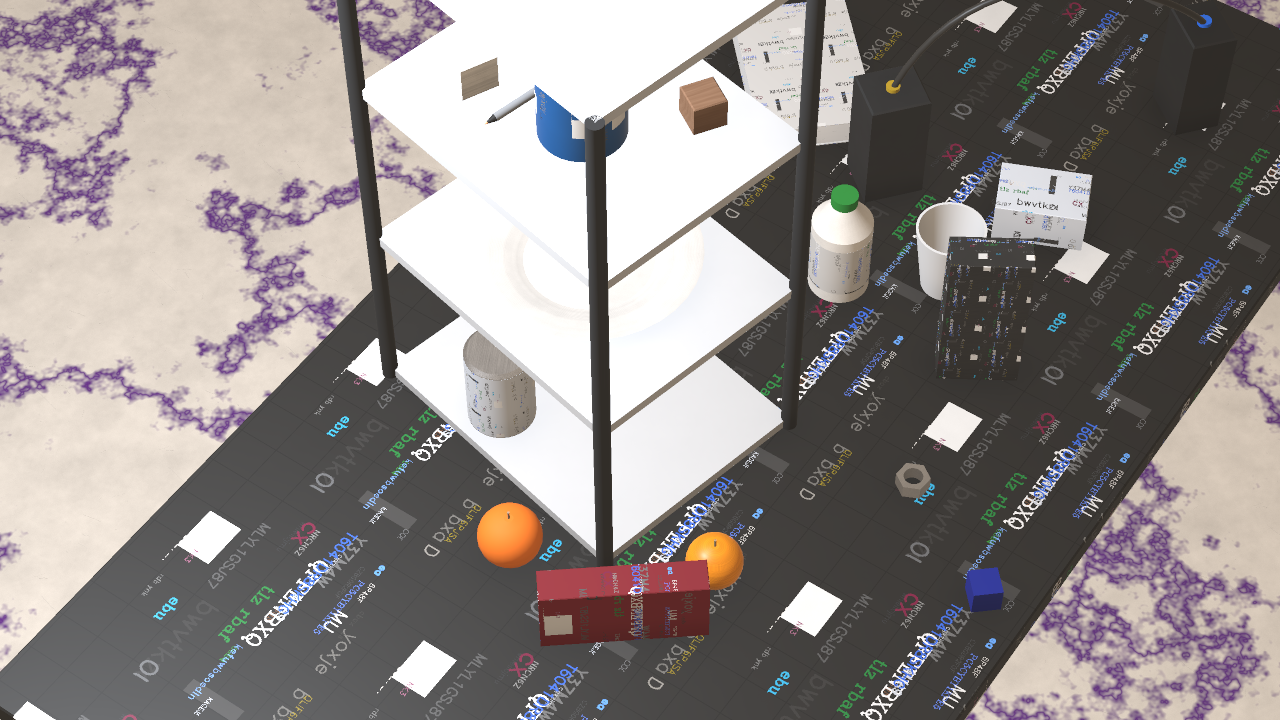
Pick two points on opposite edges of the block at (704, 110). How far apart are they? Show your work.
Real size ~ 4.6 cm
Edge pixels: (696, 82), (710, 129)
Size in the image = sqrt((710 - 696)**2 + (129 - 82)**2) = 49 px
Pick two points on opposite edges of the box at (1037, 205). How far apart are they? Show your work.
Real size ~ 10.3 cm
Edge pixels: (996, 199), (1087, 213)
Size in the image = sqrt((1087 - 996)**2 + (213 - 199)**2) = 92 px
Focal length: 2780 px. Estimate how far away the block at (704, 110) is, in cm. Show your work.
Distance from the camera = focal length * real size / size in the image = 2780 * 4.6 / 49 = 261.0 cm
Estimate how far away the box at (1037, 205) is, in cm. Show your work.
Distance from the camera = focal length * real size / size in the image = 2780 * 10.3 / 92 = 311.2 cm
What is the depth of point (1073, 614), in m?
3.735
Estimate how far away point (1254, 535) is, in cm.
381.3
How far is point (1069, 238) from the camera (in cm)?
314.9
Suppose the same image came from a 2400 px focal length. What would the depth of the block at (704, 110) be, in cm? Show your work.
Distance from the camera = focal length * real size / size in the image = 2400 * 4.6 / 49 = 225.3 cm
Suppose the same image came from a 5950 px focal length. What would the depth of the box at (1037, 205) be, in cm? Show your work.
Distance from the camera = focal length * real size / size in the image = 5950 * 10.3 / 92 = 666.1 cm
